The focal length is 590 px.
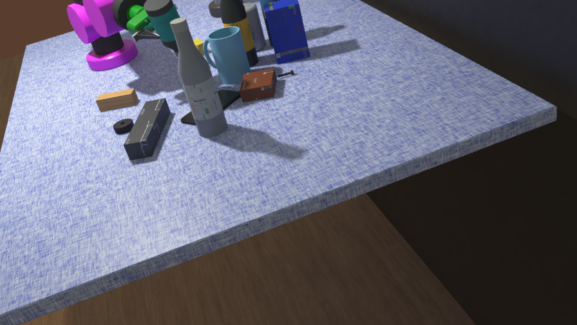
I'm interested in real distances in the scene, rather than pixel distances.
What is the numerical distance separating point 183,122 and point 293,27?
346mm

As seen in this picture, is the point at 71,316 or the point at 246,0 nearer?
the point at 246,0

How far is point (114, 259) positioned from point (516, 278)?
3.283ft

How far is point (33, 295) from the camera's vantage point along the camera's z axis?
2.858 feet

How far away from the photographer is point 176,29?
3.508 feet

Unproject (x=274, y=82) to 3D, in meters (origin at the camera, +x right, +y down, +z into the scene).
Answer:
(-0.031, -0.173, 1.287)

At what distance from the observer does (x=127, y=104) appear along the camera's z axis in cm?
139.2

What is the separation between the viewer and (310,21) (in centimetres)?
161.7

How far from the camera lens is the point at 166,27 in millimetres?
1253

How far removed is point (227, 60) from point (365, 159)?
49.6cm

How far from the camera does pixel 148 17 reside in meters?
1.309

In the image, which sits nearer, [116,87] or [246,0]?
[116,87]

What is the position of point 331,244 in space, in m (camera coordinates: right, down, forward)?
(0.165, 0.314, 2.285)

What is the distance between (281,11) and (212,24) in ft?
1.621

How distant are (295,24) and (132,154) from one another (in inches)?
19.17

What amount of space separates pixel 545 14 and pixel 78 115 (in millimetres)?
1030

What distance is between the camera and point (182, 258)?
90.2 cm

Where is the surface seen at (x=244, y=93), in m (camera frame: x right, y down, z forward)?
(-0.094, -0.147, 1.260)

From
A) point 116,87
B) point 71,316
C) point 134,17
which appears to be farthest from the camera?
point 71,316

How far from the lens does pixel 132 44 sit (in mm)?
1674

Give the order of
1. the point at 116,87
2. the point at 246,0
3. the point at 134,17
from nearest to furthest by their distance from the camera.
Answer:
the point at 134,17 < the point at 116,87 < the point at 246,0

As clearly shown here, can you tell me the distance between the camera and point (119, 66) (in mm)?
1645
